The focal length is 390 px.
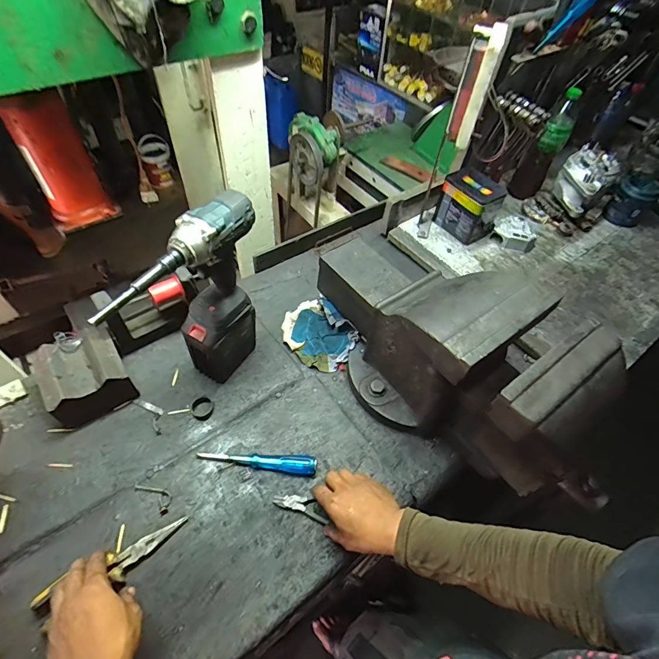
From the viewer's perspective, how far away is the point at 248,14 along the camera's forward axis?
63.1cm

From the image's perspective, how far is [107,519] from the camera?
58.1 cm

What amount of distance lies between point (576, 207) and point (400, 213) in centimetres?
46.6

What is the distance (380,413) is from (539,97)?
2.877 feet

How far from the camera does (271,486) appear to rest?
629 mm

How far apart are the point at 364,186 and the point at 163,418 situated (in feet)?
3.709

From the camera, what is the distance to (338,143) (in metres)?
1.074

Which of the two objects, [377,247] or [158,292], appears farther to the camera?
[377,247]

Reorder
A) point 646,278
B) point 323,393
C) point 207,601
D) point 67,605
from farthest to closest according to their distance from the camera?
point 646,278
point 323,393
point 207,601
point 67,605

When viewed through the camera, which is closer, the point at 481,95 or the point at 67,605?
the point at 67,605

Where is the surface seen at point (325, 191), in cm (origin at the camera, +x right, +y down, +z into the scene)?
(-1.4, -45.1, 126.3)

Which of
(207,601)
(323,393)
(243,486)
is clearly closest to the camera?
(207,601)

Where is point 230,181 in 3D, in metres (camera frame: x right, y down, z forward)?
(-0.215, -0.321, 0.838)

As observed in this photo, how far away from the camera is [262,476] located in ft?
2.085

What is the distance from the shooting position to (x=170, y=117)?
986mm

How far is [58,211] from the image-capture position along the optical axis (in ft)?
2.581

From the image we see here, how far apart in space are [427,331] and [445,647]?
1.326 ft

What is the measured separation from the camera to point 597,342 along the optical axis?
476mm

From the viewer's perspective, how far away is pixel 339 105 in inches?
73.89

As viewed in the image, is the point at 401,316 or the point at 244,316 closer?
the point at 401,316

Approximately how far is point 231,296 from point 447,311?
0.338 metres

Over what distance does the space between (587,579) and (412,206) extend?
0.833 m

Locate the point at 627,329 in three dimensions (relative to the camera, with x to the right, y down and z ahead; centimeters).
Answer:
(65.1, 0.1, 84.5)
